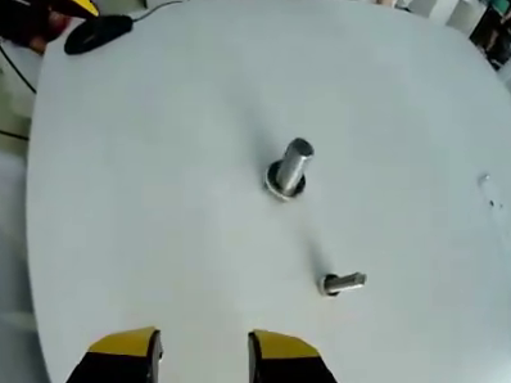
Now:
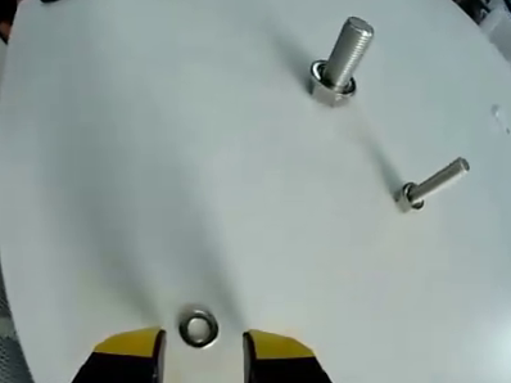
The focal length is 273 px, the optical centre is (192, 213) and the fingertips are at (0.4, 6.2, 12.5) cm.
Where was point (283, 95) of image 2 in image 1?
[240, 192]
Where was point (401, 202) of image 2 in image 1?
[320, 289]
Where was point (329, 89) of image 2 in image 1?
[278, 192]
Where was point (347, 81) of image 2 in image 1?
[292, 188]
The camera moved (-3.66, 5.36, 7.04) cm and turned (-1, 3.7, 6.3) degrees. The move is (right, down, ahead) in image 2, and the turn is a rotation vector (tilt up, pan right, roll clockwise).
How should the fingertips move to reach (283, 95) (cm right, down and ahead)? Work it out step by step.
Same point in image 1: (240, 192)
Lens distortion: too large to triangulate
Depth ≈ 16.7 cm
Right of the camera ≈ 6.2 cm
Down from the camera ≈ -8.0 cm
From the fingertips = (right, down, depth) − fingertips = (6.2, -8.0, 16.7) − (0.4, 6.2, 12.5) = (5.8, -14.2, 4.2) cm
Between the fingers? no
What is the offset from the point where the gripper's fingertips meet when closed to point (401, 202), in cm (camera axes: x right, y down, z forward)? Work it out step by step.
Same point in image 1: (320, 289)
Lens distortion: too large to triangulate
Depth ≈ 13.8 cm
Right of the camera ≈ 13.5 cm
Down from the camera ≈ -0.7 cm
From the fingertips = (right, down, depth) − fingertips = (13.5, -0.7, 13.8) − (0.4, 6.2, 12.5) = (13.1, -6.9, 1.3) cm
Between the fingers? no
